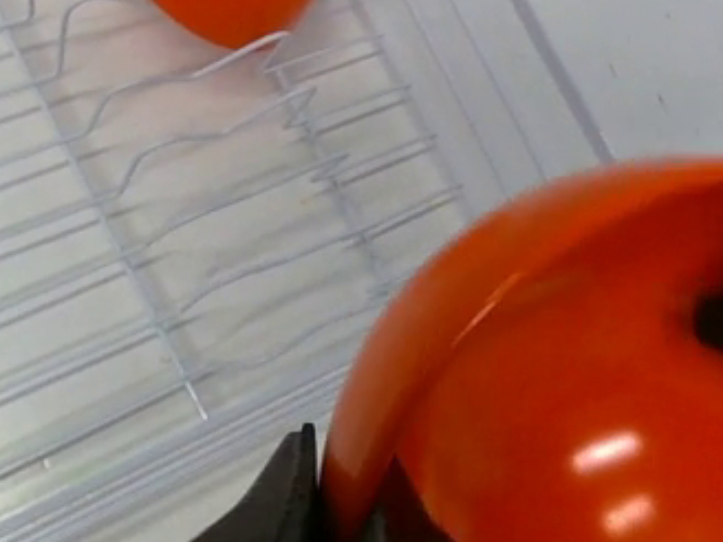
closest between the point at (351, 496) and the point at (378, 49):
the point at (351, 496)
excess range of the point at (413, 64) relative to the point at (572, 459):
31 centimetres
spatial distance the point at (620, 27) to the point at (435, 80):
14 centimetres
